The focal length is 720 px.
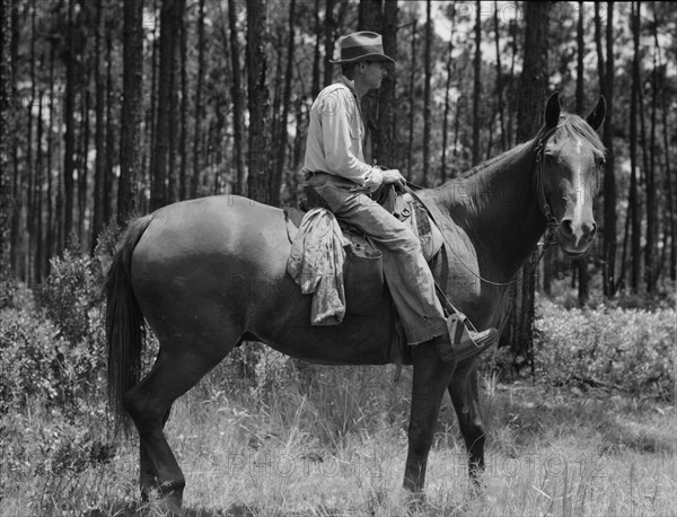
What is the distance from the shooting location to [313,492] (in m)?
5.37

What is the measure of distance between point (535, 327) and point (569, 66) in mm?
20930

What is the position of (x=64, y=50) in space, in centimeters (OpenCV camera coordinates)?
(-1036, -788, 2719)

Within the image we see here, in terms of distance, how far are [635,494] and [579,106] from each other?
15183mm

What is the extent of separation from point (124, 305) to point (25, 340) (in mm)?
2345

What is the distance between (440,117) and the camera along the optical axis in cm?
4328

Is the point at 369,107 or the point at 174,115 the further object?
the point at 174,115

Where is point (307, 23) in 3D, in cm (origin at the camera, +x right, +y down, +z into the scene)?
(-121, -918, 2803)

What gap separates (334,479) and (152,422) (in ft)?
5.38

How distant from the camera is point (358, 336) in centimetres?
491

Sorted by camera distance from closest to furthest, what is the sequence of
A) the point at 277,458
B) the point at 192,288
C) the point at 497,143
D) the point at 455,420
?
1. the point at 192,288
2. the point at 277,458
3. the point at 455,420
4. the point at 497,143

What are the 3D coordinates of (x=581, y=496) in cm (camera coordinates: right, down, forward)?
(167, 163, 494)

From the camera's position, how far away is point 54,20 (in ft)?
95.2

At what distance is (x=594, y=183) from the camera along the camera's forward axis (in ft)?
15.1

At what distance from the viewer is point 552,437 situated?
7.05 m

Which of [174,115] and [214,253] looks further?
[174,115]

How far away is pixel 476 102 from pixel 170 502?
22.2 metres

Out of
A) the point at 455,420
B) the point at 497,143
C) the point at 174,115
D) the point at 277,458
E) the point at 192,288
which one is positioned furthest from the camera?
the point at 497,143

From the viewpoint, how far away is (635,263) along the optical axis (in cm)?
2466

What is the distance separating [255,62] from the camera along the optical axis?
375 inches

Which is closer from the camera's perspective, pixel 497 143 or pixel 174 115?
pixel 174 115

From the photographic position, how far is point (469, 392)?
5.57 metres

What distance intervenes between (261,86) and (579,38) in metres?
14.1
